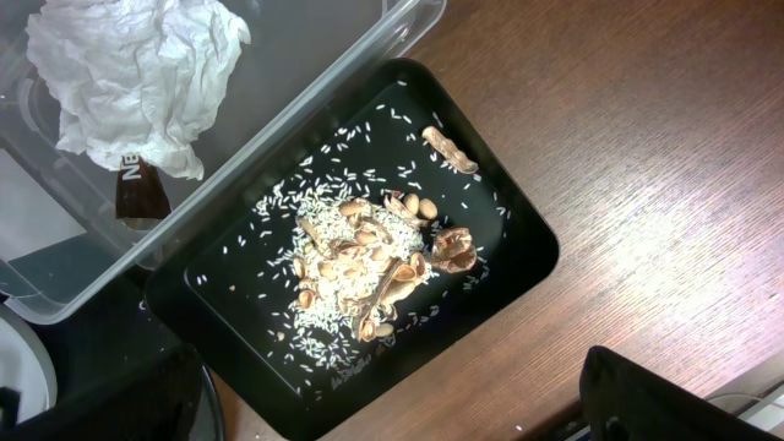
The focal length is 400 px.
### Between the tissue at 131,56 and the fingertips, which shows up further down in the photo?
The fingertips

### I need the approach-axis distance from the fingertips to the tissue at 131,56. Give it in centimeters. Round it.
19 cm

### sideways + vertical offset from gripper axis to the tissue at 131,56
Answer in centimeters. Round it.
Left: 16 cm, then up: 6 cm

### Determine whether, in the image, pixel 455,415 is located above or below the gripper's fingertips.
Below

